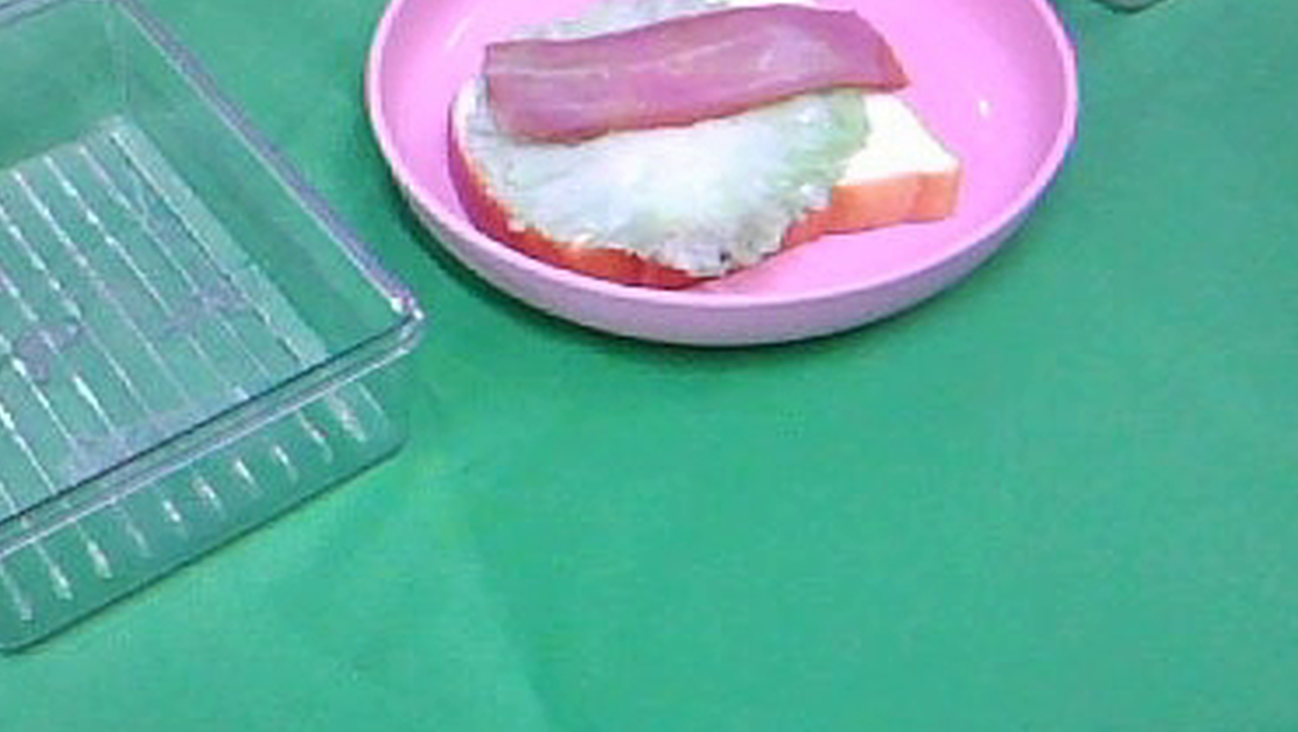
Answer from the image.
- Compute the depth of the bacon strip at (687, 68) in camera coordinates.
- Somewhere near 51.7 centimetres.
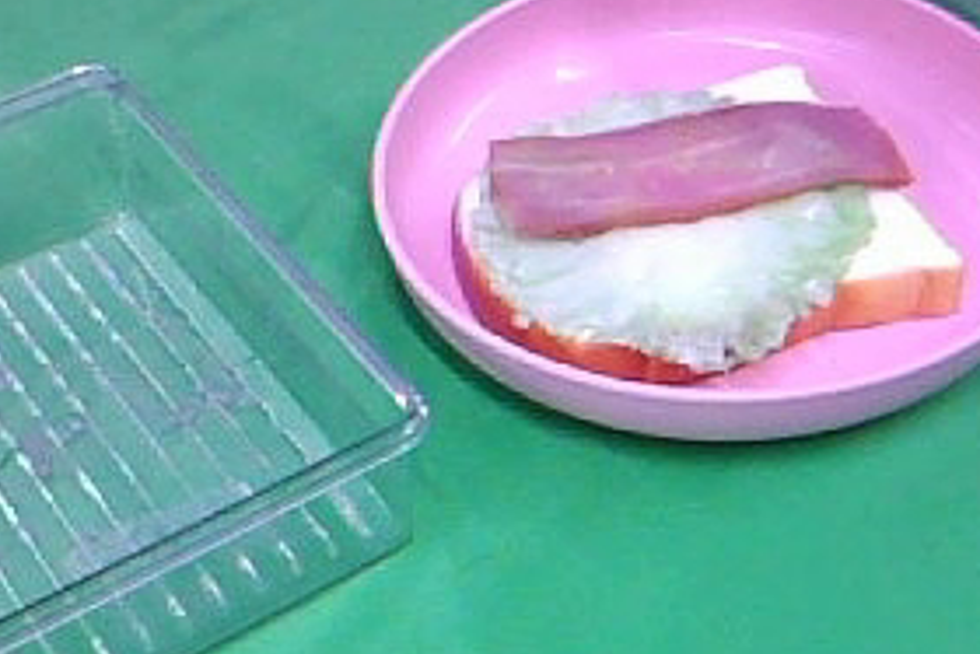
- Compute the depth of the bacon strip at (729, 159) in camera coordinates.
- Somewhere near 51.5 centimetres.
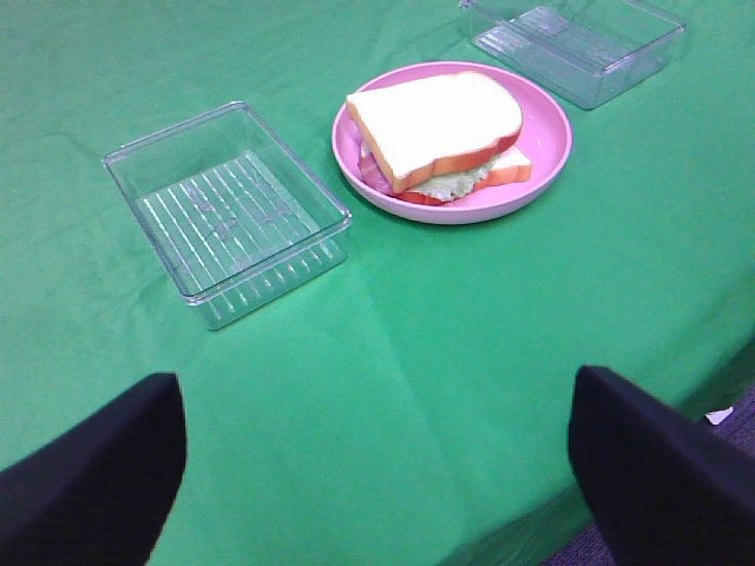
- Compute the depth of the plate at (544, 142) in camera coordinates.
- Somewhere near 53.1 centimetres.
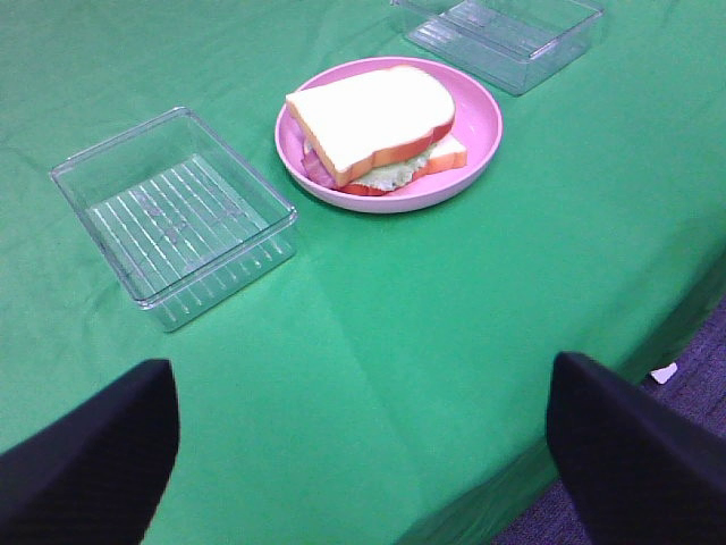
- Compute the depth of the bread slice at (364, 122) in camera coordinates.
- Somewhere near 48.7 centimetres.
